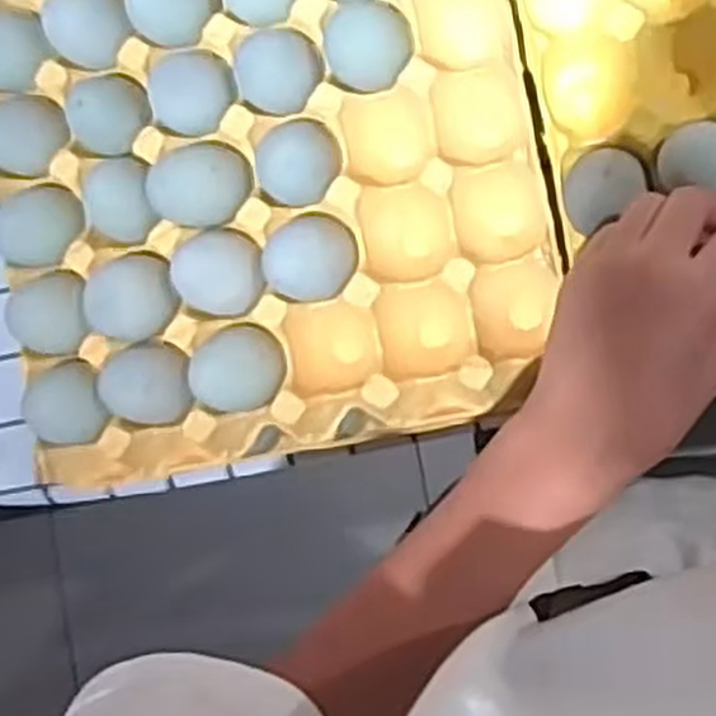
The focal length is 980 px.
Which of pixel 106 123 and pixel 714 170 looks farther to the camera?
pixel 106 123

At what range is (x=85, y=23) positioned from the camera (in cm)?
52.7

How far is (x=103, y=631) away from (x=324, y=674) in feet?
4.12

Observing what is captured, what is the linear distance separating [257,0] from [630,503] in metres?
0.32

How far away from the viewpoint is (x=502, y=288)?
0.51 meters

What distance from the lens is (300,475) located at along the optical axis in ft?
4.67

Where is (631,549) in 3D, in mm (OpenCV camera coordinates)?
(123, 86, 433)

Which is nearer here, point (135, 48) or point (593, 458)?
point (593, 458)

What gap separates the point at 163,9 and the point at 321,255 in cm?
15.8

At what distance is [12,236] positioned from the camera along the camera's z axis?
0.54 meters

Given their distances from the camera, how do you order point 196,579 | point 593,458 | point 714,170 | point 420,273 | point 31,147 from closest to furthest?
1. point 593,458
2. point 714,170
3. point 420,273
4. point 31,147
5. point 196,579

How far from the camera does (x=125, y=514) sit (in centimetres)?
150.3

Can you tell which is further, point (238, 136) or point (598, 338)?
point (238, 136)

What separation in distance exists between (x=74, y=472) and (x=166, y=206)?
0.16 metres

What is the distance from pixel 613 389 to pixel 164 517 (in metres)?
1.21

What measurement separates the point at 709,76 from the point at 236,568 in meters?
1.18

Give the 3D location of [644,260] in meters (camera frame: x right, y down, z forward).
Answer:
(0.111, -0.037, 0.366)

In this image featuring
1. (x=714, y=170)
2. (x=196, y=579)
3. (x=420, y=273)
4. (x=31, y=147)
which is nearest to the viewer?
(x=714, y=170)

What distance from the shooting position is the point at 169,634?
4.995ft

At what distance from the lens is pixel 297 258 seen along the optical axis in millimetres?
481

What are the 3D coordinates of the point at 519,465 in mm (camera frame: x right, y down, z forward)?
(62, 41, 369)

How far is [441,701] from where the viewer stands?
0.28 m

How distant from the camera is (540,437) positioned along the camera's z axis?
1.204 ft
